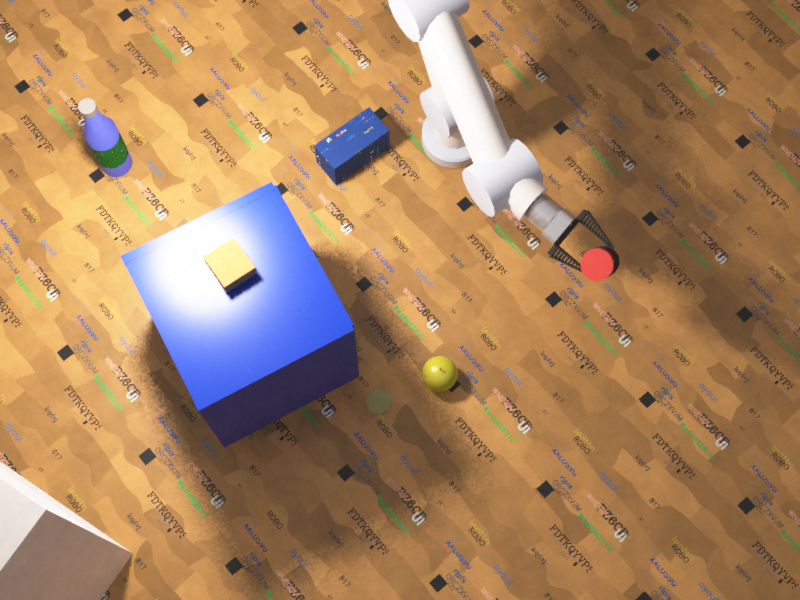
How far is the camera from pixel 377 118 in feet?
7.199

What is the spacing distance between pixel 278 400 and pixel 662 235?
2.587ft

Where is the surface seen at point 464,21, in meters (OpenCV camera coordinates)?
(0.129, -0.556, 2.346)

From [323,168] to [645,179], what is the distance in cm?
61.4

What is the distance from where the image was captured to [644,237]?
7.231 ft

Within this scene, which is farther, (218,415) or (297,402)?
(297,402)

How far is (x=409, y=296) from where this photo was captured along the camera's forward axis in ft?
7.102

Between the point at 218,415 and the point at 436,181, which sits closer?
the point at 218,415

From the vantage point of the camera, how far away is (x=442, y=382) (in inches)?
81.17

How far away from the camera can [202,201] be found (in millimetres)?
2221

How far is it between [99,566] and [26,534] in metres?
0.397

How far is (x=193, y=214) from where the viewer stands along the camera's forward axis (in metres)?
2.213

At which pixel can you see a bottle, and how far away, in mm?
(600, 263), 1879 mm

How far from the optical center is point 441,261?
2.187 meters

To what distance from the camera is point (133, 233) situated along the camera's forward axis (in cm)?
220.0

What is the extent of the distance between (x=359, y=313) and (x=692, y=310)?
61.2 cm

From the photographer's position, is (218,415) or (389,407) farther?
(389,407)

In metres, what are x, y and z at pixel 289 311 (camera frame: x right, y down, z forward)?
(-0.174, 0.018, 1.847)
